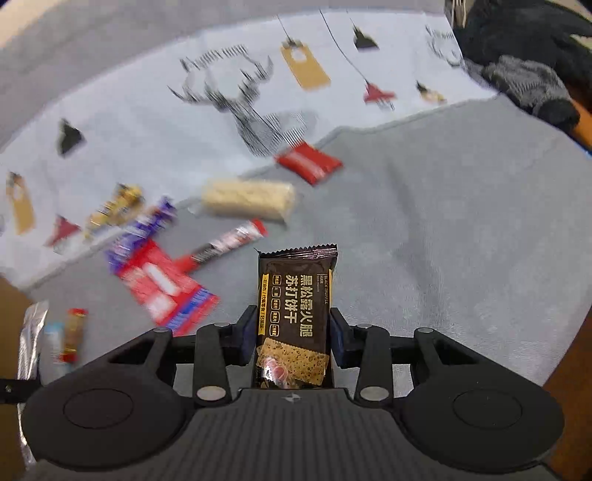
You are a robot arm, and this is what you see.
What's farther from the viewpoint: point <363, 305> or point <279, 192>?
Point <279, 192>.

So how far away from us is point <181, 300> in this picture?
About 245 millimetres.

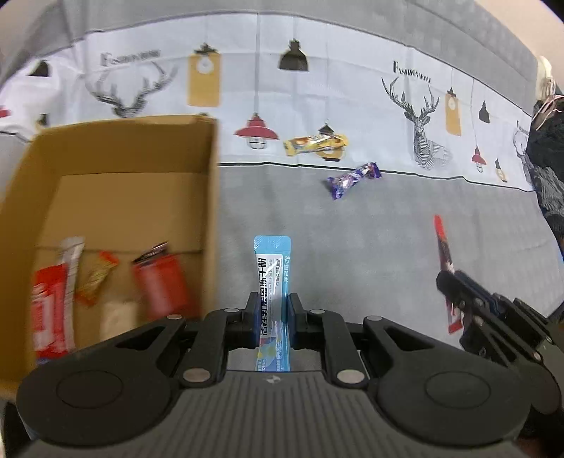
What's farther from the viewpoint: point <396, 91> or point <109, 154>?
Point <396, 91>.

So how far away from us is point <319, 112> in this picture?
About 456 millimetres.

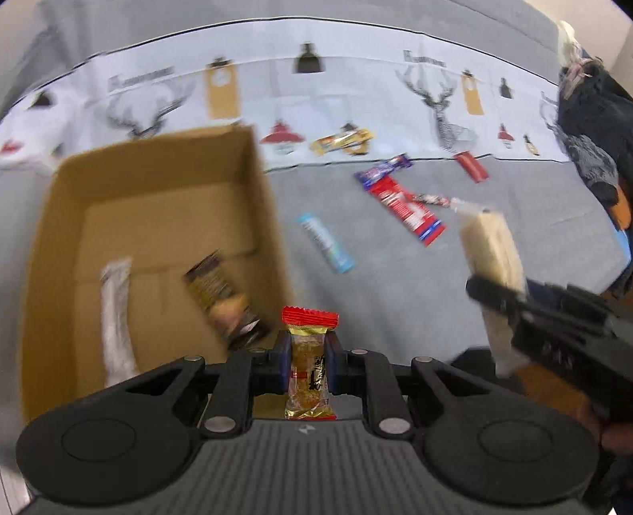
What's farther from the viewpoint: point <454, 210> or point <532, 174>?
Point <532, 174>.

So how far away from us is point <516, 208> in this picture?
About 531 millimetres.

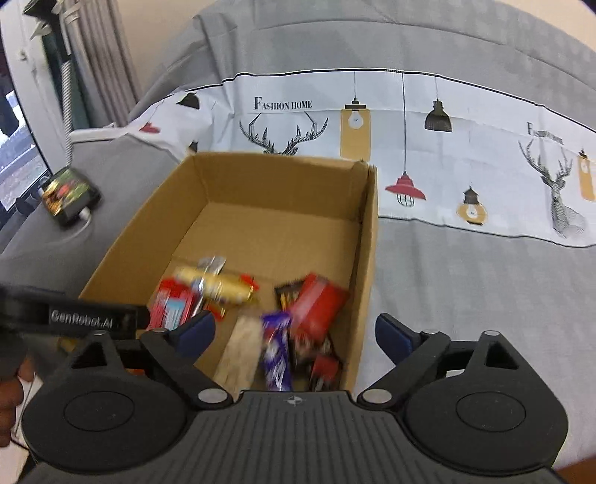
What's farther from the viewpoint: point <267, 194> or point <243, 364>?
Point <267, 194>.

So how far away from us is point <292, 16> in this picture?
About 445 millimetres.

